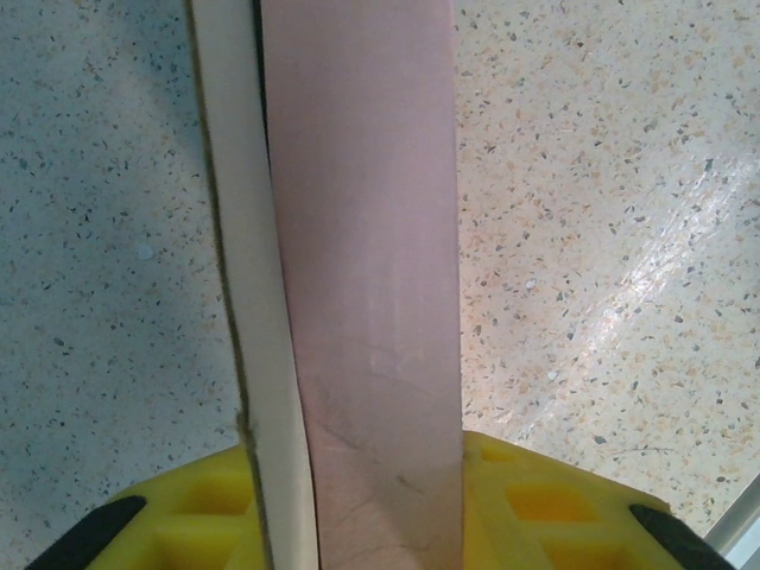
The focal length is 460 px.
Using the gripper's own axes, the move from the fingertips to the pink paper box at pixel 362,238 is 0.004 m to the left, 0.049 m up and 0.006 m back.
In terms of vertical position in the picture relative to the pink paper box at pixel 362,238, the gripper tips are further down.
